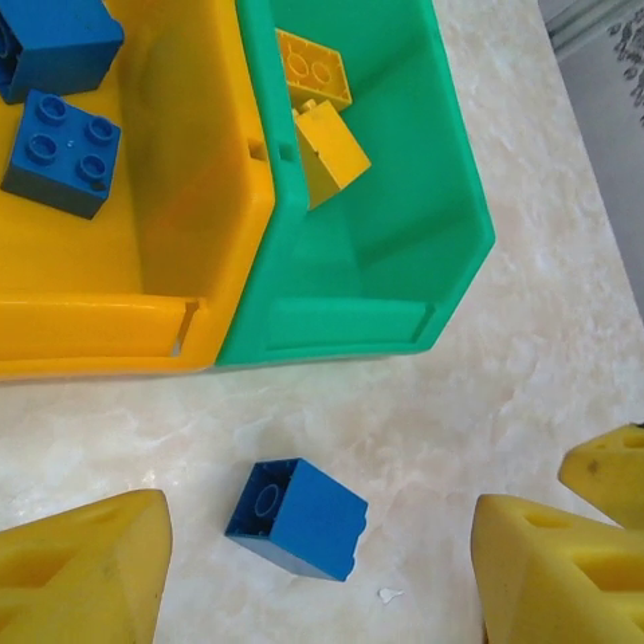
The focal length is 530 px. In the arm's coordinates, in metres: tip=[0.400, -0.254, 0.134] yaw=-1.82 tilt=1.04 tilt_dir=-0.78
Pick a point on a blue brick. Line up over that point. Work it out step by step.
Blue brick: at (297, 517)
Going straight down, the gripper lands at: (95, 528)
Error right in the picture ≈ 0.060 m
Error up in the picture ≈ 0.004 m
Picture right, in the arm's axes = (cos(yaw), sin(yaw)) = (cos(-1.82), sin(-1.82)) = (-0.247, -0.969)
Picture up, in the arm's axes = (-sin(yaw), cos(yaw)) = (0.969, -0.247)
Move = error right × picture right + error up × picture up = 0.060 × (-0.247, -0.969) + 0.004 × (0.969, -0.247) = (-0.011, -0.059) m
New position = tip + move = (0.400, -0.254) + (-0.011, -0.059) = (0.389, -0.313) m
Distance to move = √((-0.011)² + (-0.059)²) = 0.060 m
Lined up to begin with (within 0.02 m)? 0.060 ≥ 0.02, so no
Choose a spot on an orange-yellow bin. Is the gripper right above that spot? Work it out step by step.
Orange-yellow bin: at (160, 278)
Going straight down, the gripper lands at: (95, 528)
Error right in the picture ≈ 0.002 m
Error up in the picture ≈ 0.085 m
Picture right, in the arm's axes = (cos(yaw), sin(yaw)) = (cos(-1.82), sin(-1.82)) = (-0.247, -0.969)
Picture up, in the arm's axes = (-sin(yaw), cos(yaw)) = (0.969, -0.247)
Move = error right × picture right + error up × picture up = 0.002 × (-0.247, -0.969) + 0.085 × (0.969, -0.247) = (0.082, -0.023) m
New position = tip + move = (0.400, -0.254) + (0.082, -0.023) = (0.482, -0.277) m
Distance to move = √(0.082² + (-0.023)²) = 0.085 m
Lined up (within 0.02 m)? 0.085 ≥ 0.02, so no
